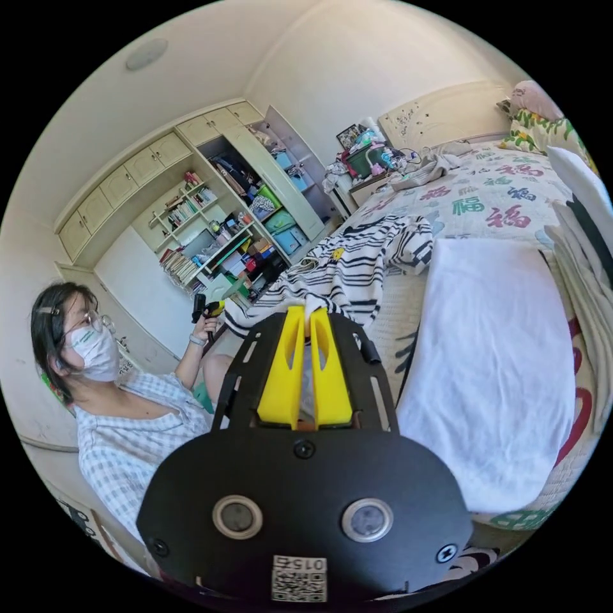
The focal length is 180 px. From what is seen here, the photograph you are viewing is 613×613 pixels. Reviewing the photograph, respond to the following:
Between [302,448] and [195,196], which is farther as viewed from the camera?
[195,196]

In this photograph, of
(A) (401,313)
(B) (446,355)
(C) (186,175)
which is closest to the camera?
(B) (446,355)

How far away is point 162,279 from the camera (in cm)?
195.6

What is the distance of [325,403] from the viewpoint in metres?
0.062

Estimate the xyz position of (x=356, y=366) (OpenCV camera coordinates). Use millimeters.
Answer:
(22, 25, 75)

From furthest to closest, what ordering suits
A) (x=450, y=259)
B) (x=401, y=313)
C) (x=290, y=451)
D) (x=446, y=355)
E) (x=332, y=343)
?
(x=401, y=313)
(x=450, y=259)
(x=446, y=355)
(x=332, y=343)
(x=290, y=451)

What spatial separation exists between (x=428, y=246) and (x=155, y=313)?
2829 mm

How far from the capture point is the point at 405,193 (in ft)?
2.021

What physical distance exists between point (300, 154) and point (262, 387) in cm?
300.4

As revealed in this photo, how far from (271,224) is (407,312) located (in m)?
2.287

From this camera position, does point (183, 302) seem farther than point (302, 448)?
Yes

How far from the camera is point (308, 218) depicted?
231.9 cm

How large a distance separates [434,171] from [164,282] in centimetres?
286.8

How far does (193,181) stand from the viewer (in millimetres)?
1806

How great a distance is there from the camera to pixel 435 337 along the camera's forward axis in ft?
0.457

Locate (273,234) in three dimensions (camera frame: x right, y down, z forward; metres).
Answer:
(-0.418, -0.992, 2.215)

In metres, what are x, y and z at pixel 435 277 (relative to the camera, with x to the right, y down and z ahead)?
(0.151, -0.038, 0.176)

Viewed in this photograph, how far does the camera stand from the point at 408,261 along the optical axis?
28.4 cm

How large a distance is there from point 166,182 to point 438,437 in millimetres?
2945

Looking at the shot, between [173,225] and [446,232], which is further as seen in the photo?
[173,225]

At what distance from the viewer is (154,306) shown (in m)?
1.933

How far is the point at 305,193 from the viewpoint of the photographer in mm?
2389

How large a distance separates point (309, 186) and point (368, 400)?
2953mm
